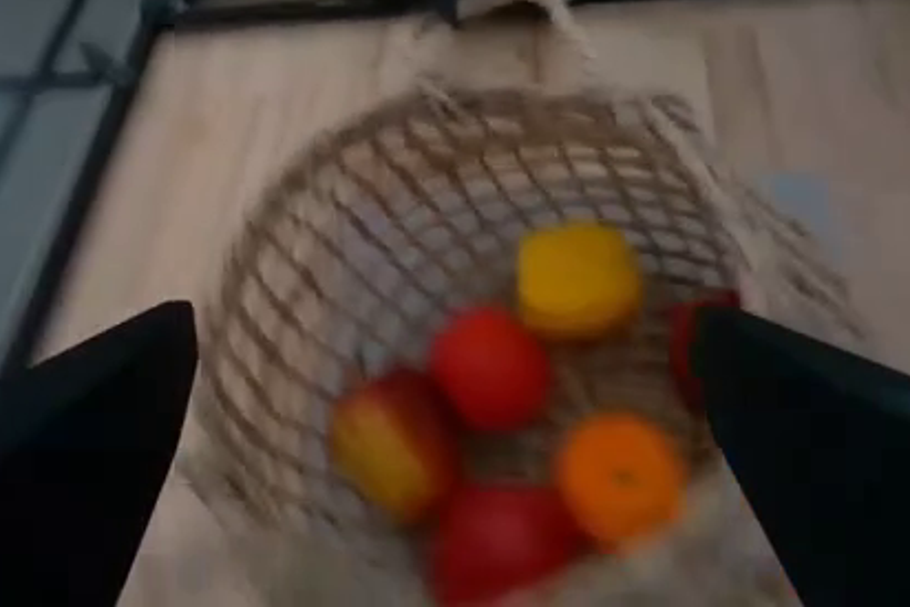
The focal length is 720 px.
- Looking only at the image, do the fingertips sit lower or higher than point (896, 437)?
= higher
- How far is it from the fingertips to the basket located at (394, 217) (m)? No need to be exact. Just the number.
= 0.37
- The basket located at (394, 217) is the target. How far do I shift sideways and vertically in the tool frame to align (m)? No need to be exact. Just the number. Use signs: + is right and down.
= [-0.01, 0.11]
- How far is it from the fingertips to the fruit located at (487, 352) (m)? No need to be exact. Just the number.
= 0.32
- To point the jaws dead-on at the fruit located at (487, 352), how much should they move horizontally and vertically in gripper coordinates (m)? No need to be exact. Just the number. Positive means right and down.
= [0.04, 0.16]
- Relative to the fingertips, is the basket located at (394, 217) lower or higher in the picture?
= higher
